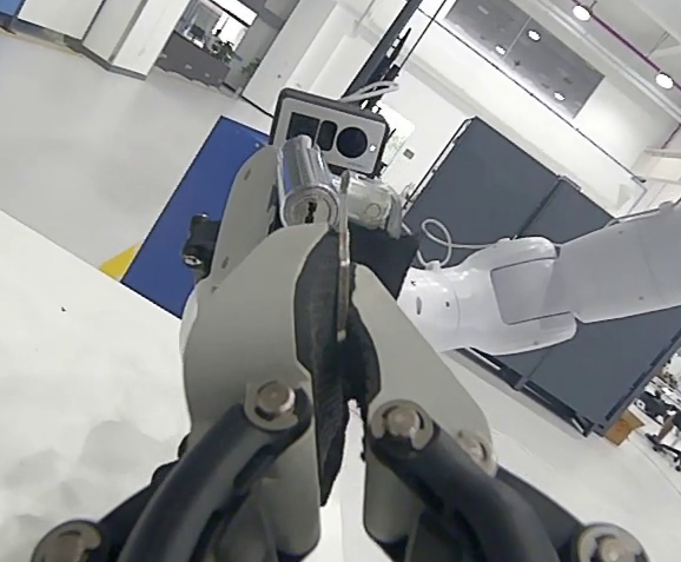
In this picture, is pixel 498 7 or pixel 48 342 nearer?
pixel 48 342

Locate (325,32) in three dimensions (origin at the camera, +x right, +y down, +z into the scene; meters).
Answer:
(-0.192, -3.230, 7.245)

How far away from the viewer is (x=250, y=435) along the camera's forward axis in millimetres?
87

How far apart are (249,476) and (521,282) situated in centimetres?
50.3

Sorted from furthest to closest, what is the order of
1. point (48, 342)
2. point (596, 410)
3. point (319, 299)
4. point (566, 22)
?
point (566, 22), point (596, 410), point (48, 342), point (319, 299)

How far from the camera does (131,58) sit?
5771 millimetres

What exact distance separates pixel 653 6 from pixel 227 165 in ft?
21.541

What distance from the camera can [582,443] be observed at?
14.292 feet

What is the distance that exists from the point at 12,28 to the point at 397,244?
591.7cm

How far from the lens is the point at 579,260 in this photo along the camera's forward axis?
53.7 cm

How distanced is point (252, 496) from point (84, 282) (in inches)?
26.38

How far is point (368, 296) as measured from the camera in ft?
0.390

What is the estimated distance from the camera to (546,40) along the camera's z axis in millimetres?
6947

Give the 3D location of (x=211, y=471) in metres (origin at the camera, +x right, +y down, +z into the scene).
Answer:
(-0.019, 0.028, 0.083)

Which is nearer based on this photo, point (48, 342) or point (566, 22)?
point (48, 342)

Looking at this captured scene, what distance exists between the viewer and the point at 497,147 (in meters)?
3.766

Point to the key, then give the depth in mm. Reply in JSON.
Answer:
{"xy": [343, 275], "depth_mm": 123}

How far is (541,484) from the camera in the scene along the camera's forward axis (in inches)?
123.17
